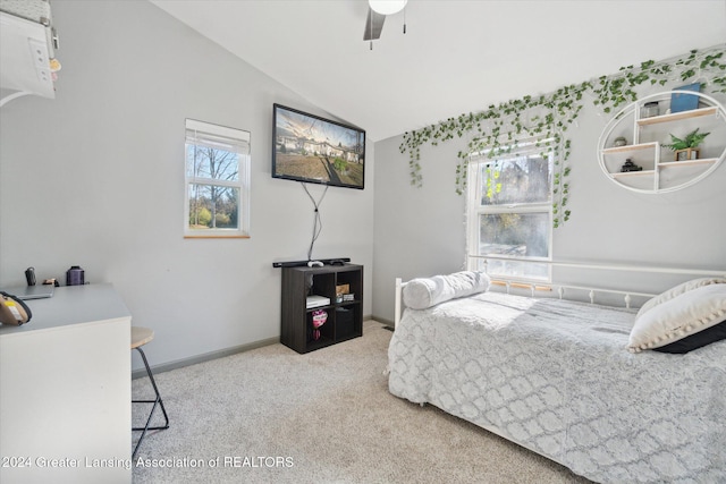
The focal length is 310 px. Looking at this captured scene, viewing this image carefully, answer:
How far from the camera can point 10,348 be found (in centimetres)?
99

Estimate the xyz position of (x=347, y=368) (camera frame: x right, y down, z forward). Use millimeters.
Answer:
(-127, 1050, 2559)

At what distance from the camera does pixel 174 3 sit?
2.34 meters

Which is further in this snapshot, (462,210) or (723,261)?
(462,210)

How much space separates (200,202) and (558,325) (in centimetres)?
281

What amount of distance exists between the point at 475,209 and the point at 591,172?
957mm

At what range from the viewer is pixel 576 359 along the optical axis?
4.75 feet

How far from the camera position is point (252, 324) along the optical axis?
9.69 ft

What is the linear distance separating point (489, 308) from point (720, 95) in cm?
183

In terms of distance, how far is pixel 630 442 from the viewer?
1291mm

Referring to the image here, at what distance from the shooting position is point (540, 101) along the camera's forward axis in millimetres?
2475

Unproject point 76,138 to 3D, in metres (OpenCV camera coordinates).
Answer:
(-1.95, -0.70, 2.10)

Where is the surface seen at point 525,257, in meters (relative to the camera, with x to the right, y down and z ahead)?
(1.40, 0.14, 2.66)

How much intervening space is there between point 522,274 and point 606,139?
3.86 ft

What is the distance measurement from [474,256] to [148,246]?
2755 millimetres

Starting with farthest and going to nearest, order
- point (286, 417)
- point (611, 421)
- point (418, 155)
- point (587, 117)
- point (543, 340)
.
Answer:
point (418, 155) > point (587, 117) > point (286, 417) > point (543, 340) > point (611, 421)

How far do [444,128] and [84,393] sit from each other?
323cm

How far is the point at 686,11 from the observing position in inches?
65.7

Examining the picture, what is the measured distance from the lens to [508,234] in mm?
2803

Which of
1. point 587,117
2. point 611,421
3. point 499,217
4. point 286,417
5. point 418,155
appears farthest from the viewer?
point 418,155

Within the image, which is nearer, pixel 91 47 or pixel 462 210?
pixel 91 47

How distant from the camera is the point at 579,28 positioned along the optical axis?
187cm

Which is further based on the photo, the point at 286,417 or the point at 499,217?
the point at 499,217
